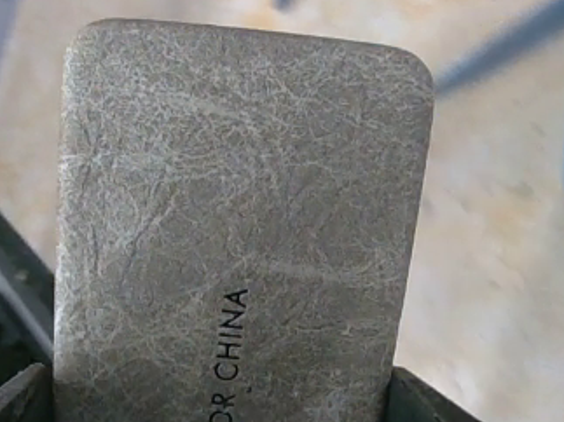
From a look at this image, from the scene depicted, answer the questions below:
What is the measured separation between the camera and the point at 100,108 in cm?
11.5

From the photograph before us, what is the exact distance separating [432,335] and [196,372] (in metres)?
0.174

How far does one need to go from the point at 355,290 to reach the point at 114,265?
42mm

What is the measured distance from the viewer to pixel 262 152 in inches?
4.59

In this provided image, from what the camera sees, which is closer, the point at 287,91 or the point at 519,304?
the point at 287,91

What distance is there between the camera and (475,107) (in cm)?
28.6

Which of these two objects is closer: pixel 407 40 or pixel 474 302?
pixel 474 302

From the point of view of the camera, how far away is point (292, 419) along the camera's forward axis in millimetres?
122

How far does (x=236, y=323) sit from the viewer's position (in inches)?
4.72

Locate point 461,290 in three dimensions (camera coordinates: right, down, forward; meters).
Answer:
(0.071, 0.032, 0.272)

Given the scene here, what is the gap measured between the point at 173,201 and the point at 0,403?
1.76 inches

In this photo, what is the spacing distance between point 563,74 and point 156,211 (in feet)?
0.651

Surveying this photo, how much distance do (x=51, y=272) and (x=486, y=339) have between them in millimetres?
365

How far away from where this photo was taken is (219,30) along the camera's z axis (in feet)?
0.379

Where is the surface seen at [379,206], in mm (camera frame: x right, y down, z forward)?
(16, 0, 119)

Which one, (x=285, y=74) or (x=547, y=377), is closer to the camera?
(x=285, y=74)

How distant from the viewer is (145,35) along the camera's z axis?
11.4cm

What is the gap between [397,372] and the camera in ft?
0.441

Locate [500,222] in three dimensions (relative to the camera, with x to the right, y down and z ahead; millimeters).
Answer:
(83, 5, 267)

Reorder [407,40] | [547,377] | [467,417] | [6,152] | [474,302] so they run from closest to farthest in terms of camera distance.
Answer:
[467,417]
[547,377]
[474,302]
[407,40]
[6,152]

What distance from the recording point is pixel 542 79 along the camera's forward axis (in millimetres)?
269

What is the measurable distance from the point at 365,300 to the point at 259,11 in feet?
1.001

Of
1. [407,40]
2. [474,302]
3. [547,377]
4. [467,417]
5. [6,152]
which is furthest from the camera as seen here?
[6,152]
